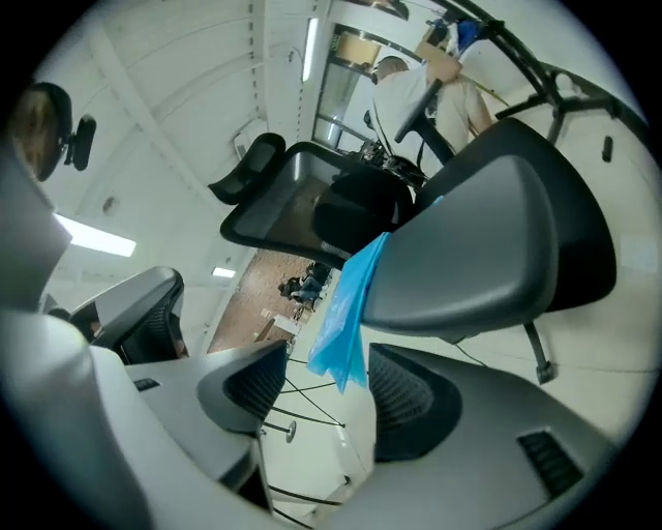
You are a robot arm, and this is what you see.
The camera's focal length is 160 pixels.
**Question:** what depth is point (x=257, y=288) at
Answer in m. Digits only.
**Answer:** 4.517

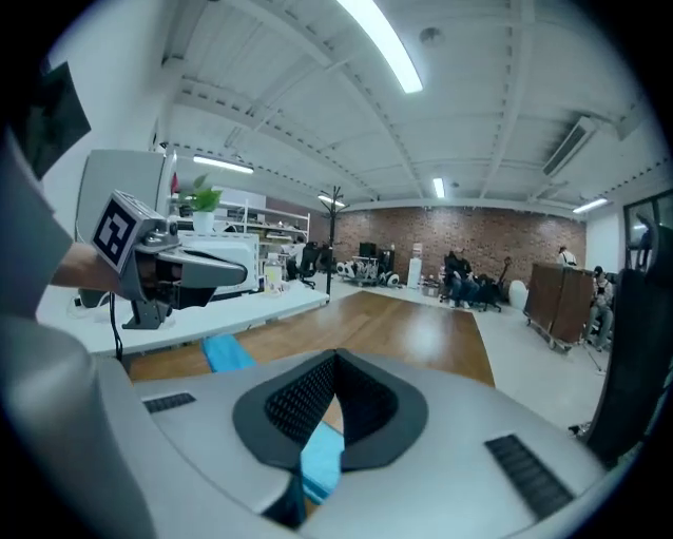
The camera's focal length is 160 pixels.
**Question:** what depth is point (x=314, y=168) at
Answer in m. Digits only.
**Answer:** 3.274

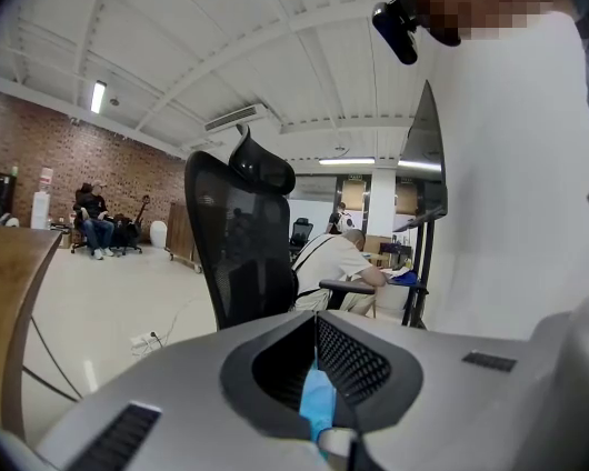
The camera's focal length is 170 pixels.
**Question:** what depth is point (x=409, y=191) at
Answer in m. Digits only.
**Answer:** 1.024

